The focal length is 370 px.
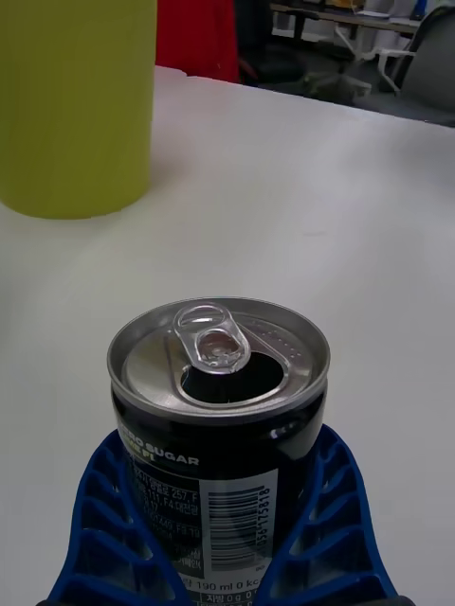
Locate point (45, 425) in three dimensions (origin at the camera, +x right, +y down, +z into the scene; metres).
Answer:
(-0.101, 0.068, 0.207)

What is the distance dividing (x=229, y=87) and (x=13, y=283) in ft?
2.059

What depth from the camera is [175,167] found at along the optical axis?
451mm

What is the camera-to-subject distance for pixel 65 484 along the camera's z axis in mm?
186

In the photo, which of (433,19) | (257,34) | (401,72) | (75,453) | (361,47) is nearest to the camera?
(75,453)

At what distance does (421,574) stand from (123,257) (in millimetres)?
285

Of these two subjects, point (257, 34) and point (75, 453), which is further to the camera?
point (257, 34)

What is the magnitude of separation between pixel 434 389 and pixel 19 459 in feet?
0.833

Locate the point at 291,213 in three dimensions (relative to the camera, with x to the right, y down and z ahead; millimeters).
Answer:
(69, -97, 396)

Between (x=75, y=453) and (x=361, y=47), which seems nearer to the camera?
(x=75, y=453)

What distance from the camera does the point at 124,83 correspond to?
0.296 meters

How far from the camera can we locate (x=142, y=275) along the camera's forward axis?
30.5 cm

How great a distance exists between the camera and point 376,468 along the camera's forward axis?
0.205m

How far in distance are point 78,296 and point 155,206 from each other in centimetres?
14.4

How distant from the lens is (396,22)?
2.831 meters

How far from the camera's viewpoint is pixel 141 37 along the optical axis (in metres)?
0.288

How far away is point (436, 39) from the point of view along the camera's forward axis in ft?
6.056

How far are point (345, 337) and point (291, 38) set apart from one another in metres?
4.337

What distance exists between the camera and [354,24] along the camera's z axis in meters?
2.984

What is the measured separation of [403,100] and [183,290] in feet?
7.646

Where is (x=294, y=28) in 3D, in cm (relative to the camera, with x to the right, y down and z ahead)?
(65.1, -264.5, 352.7)

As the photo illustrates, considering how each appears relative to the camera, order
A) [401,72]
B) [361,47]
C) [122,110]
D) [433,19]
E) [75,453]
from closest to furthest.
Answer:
1. [75,453]
2. [122,110]
3. [433,19]
4. [401,72]
5. [361,47]

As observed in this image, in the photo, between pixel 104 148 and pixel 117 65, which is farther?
pixel 104 148
